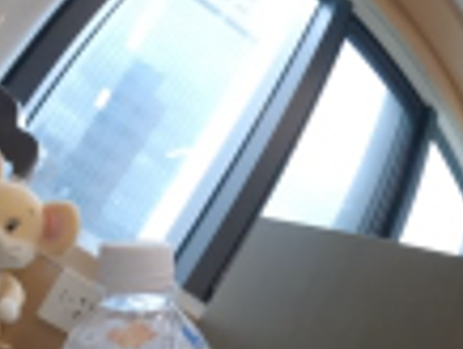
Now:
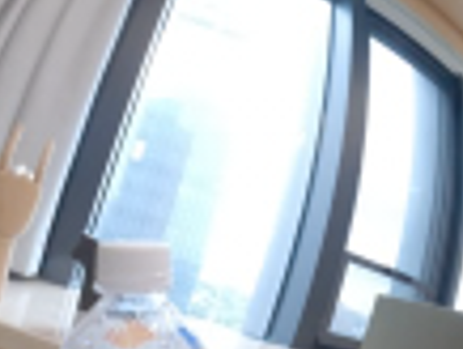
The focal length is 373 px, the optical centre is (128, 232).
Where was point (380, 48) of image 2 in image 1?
[352, 53]
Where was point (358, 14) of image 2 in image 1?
[340, 16]
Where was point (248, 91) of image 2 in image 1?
[208, 47]
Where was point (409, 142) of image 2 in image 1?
[356, 146]
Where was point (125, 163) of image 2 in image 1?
[72, 76]
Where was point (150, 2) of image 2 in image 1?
out of view
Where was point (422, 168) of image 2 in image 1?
[362, 174]
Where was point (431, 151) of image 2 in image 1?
[376, 162]
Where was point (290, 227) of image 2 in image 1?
[211, 180]
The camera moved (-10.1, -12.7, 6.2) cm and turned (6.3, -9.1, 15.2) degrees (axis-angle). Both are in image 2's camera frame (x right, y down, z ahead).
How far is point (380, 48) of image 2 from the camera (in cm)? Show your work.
In image 1: (352, 53)
Lens distortion: too large to triangulate
Estimated depth: about 115.6 cm
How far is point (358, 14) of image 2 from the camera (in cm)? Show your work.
In image 1: (340, 16)
Lens distortion: too large to triangulate
Estimated depth: about 106.5 cm
